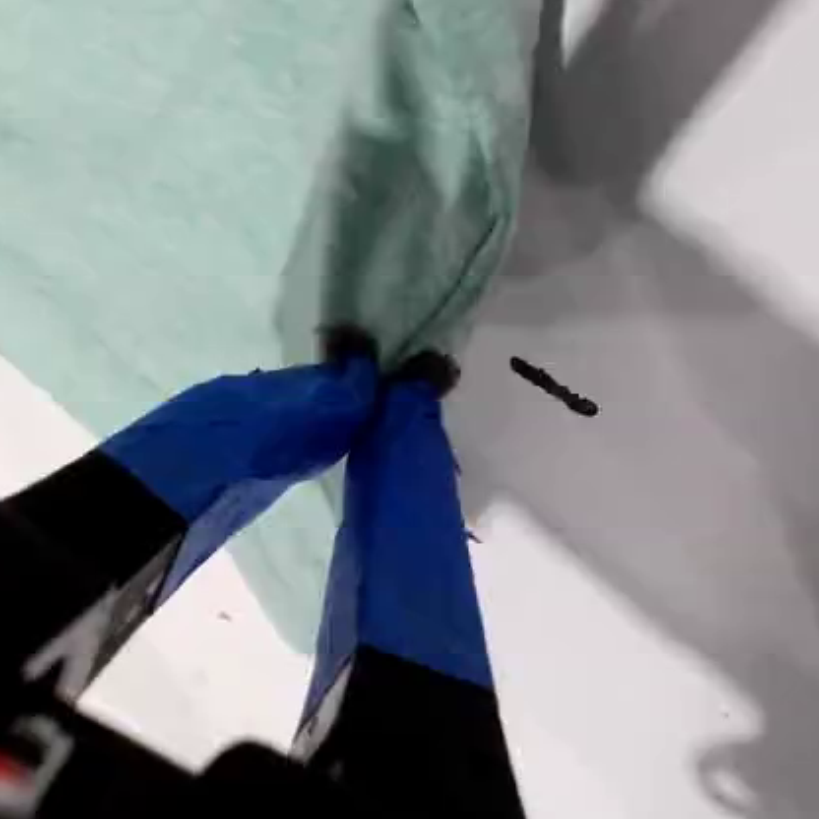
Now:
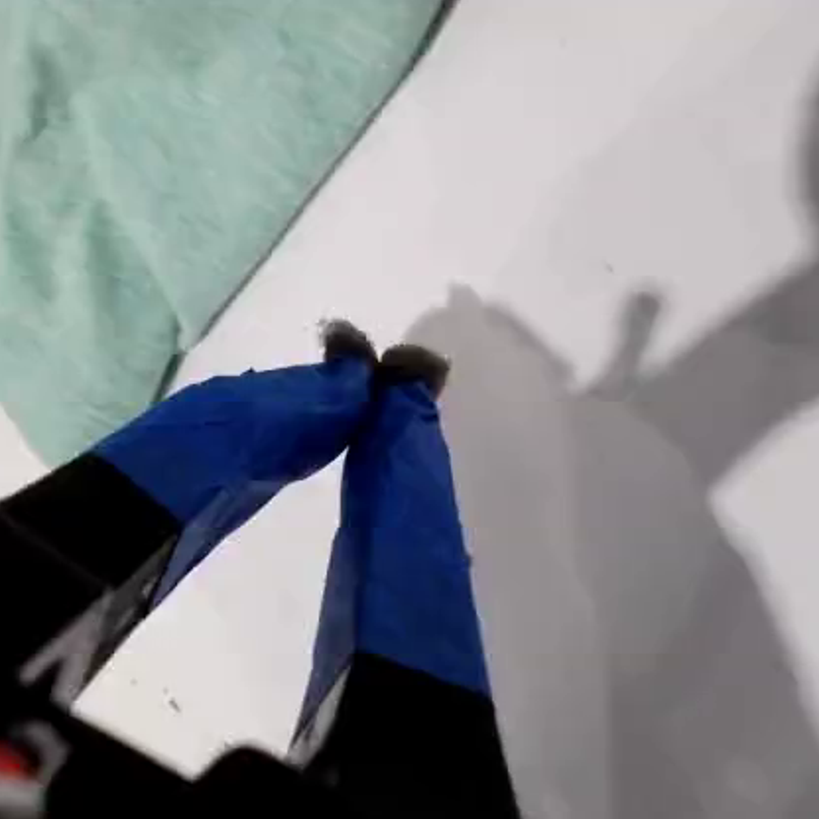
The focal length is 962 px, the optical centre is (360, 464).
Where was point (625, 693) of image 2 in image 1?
out of view
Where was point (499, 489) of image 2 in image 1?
[627, 321]
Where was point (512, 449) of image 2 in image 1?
[628, 271]
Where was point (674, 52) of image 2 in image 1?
out of view
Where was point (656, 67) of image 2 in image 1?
out of view
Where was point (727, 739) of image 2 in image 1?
out of view
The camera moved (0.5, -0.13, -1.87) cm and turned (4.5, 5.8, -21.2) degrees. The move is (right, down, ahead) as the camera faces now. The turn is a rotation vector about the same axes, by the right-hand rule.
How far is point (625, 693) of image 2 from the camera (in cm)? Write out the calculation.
Same point in image 1: out of view, so can't triangulate
Estimated depth ≈ 18.2 cm
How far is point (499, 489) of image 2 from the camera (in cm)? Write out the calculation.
Same point in image 1: (627, 321)
Lens distortion: small
Corrected for the turn = (627, 321) rotated by (-4.5, -5.8, 21.2) degrees = (544, 484)
Parallax in x = 544 - 499 = 45 px
Pixels from centre = 544 - 360 = 184 px
Depth = (focal length · move right - pixels from centre · move ahead) / parallax = (962 · 0.5 - 184 · (-1.87)) / 45 = (481 - (-344.08)) / 45 = 825.08 / 45 = 18.3 cm
